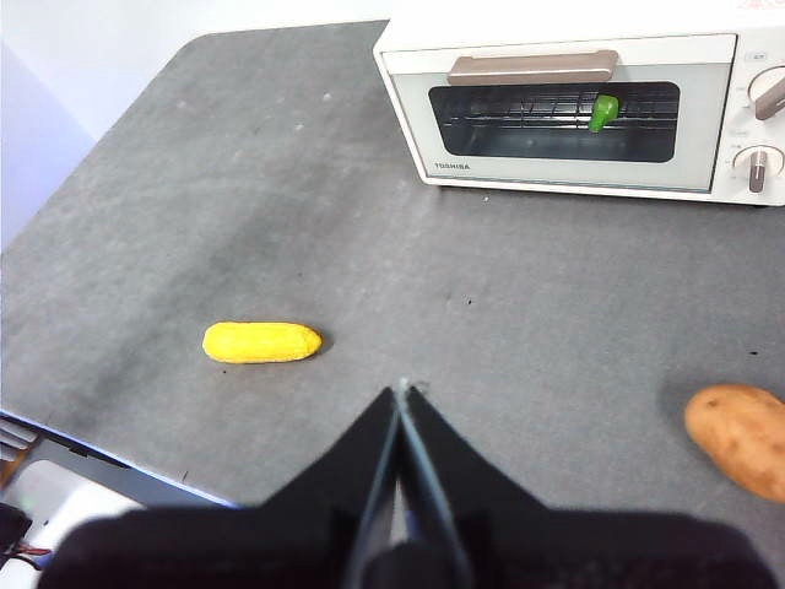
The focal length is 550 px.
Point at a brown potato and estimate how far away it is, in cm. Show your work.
Position in the image: (739, 437)
Opposite edges: (734, 384), (734, 481)
Span in the image = 481 - 384 = 97 px
True span ~ 6.6 cm
Depth = focal length * true span / span in the image = 550 * 6.6 / 97 = 37.4 cm
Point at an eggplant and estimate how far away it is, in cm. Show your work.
Position in the image: (602, 114)
Opposite edges: (600, 130), (609, 95)
Span in the image = sqrt((609 - 600)**2 + (130 - 95)**2) = 36 px
True span ~ 3.1 cm
Depth = focal length * true span / span in the image = 550 * 3.1 / 36 = 47.4 cm
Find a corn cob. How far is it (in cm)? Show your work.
Position in the image: (260, 342)
Opposite edges: (201, 342), (324, 342)
Span in the image = 324 - 201 = 123 px
True span ~ 13.4 cm
Depth = focal length * true span / span in the image = 550 * 13.4 / 123 = 59.9 cm
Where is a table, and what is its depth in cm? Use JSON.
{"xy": [492, 306], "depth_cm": 54.8}
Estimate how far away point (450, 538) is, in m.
0.077
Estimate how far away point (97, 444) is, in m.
0.600
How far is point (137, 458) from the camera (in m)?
0.574
